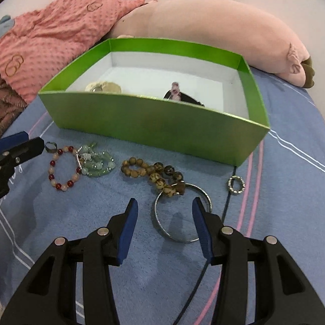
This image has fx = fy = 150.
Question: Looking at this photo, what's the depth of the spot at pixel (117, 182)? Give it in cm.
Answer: about 16.0 cm

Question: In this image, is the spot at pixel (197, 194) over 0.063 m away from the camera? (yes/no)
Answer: yes

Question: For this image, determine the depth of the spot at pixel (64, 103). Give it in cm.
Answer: about 14.8 cm

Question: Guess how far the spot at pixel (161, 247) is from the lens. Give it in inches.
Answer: about 5.1 in

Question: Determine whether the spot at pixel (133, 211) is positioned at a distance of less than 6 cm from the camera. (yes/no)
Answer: no

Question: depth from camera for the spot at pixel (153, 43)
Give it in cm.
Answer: about 23.0 cm

